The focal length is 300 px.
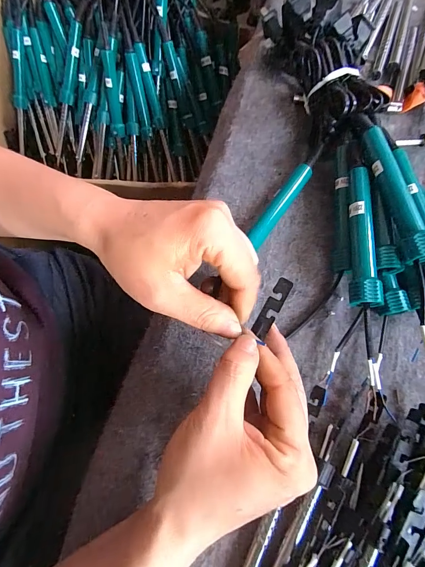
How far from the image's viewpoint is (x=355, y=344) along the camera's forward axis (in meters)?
0.26

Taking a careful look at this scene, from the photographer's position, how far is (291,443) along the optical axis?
163mm

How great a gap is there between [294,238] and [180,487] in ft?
0.73

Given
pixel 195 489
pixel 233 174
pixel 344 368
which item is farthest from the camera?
pixel 233 174

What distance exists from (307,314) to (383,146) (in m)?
0.16

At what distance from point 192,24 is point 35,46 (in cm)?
27.6

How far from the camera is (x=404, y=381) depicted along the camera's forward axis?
248mm

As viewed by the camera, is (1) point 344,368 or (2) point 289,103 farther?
(2) point 289,103

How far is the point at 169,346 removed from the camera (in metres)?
0.27

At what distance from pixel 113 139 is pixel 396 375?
562mm

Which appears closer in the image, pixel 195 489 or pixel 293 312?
pixel 195 489

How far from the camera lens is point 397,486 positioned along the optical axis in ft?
0.66

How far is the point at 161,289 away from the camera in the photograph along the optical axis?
0.18 meters

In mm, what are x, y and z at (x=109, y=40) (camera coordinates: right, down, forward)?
(-149, -354, 455)

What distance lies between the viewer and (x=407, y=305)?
244mm

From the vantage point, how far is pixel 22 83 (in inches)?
22.47

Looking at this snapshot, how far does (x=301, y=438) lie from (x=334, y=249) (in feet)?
0.59

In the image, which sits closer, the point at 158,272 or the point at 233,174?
the point at 158,272

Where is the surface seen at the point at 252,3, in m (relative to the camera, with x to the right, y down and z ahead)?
(0.090, -0.613, 0.675)

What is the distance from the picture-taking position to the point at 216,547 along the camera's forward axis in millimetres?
226

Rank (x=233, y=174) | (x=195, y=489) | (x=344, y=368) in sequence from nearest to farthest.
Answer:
(x=195, y=489)
(x=344, y=368)
(x=233, y=174)

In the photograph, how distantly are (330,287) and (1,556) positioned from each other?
1.366 ft

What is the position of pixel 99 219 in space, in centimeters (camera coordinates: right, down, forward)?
(-7.2, -4.1, 19.9)
